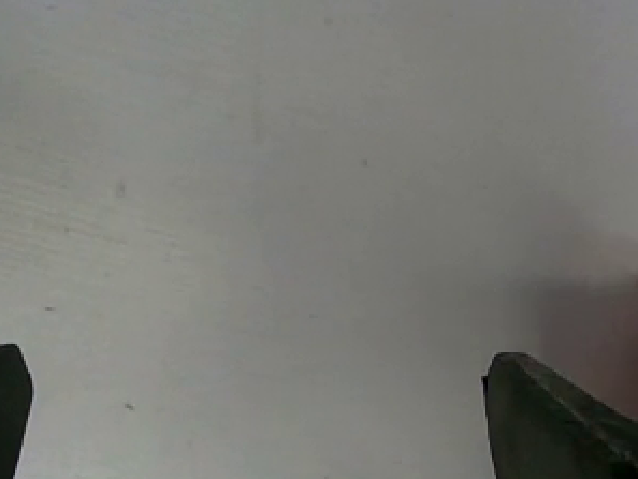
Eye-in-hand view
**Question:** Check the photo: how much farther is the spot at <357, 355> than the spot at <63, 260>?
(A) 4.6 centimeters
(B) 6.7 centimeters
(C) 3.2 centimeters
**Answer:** B

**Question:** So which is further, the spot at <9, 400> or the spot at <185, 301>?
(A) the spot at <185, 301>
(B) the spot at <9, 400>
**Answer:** A

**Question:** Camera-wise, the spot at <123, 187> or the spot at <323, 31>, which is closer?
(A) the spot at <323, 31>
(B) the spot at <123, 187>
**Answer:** B

